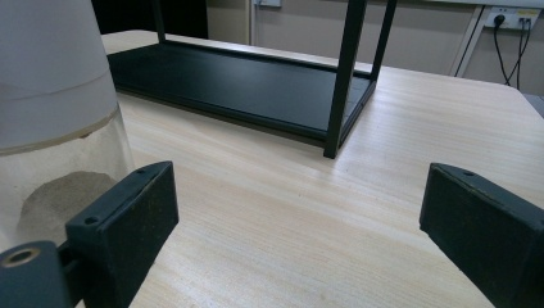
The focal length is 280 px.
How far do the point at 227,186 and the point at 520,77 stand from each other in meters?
1.445

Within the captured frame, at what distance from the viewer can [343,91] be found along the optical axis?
213 millimetres

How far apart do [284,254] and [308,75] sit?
0.296m

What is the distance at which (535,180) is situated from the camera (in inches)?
9.75

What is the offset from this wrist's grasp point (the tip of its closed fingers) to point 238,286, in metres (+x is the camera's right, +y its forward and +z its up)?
(-0.025, 0.026, -0.057)

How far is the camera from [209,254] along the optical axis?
153 mm

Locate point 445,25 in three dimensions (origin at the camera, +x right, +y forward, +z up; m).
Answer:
(0.736, 1.162, 0.548)

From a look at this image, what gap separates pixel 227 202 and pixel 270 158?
2.49 inches

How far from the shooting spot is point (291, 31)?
148.8 centimetres

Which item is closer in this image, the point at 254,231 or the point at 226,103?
the point at 254,231

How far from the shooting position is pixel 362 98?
0.338 meters

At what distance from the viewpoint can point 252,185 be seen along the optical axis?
20.7cm

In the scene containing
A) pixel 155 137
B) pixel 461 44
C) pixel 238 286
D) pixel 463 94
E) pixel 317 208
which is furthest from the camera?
pixel 461 44

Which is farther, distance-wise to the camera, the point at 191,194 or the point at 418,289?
the point at 191,194

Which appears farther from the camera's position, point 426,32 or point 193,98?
point 426,32

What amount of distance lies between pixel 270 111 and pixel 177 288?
0.644 ft

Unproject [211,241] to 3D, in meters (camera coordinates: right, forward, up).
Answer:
(-0.034, 0.161, -0.050)

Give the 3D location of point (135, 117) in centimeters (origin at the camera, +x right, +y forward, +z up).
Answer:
(-14.2, 29.1, 4.0)

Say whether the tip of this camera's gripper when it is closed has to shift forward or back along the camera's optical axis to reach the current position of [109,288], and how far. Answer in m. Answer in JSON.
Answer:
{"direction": "back", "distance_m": 0.055}

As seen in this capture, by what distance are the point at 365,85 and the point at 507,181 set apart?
0.632ft

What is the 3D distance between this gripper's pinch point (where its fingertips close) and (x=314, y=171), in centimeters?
11.7

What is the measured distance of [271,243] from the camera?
0.163m

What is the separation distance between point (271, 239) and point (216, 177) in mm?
71

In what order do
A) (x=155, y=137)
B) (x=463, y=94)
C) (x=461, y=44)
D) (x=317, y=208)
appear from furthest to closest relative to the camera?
(x=461, y=44)
(x=463, y=94)
(x=155, y=137)
(x=317, y=208)

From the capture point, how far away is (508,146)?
0.978 feet

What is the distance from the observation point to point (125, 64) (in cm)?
40.3

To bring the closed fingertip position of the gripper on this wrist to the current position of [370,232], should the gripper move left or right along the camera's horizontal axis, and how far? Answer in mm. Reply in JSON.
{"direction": "right", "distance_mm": 53}
